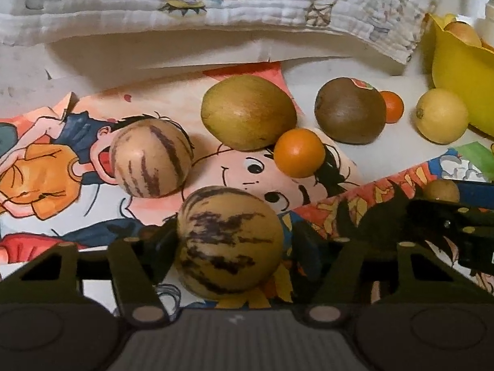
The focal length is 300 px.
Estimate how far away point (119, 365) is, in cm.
4.1
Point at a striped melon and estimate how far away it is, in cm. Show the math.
Location: (230, 233)
Edge pixels: (179, 240), (283, 247)
Size in the image = √((283 − 179)² + (247 − 240)²) = 104 px
Physical size ≈ 4.4 cm
Distance = focal length × physical size / size in the image = 300 × 4.4 / 104 = 12.7 cm
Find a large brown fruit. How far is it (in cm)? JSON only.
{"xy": [350, 110], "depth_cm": 22.2}
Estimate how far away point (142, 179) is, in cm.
16.7
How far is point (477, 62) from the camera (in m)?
0.227
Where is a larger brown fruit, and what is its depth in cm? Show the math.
Location: (245, 112)
Edge pixels: (222, 80), (273, 143)
Size in the image = √((273 − 222)² + (143 − 80)²) = 81 px
Physical size ≈ 5.7 cm
Distance = focal length × physical size / size in the image = 300 × 5.7 / 81 = 21.1 cm
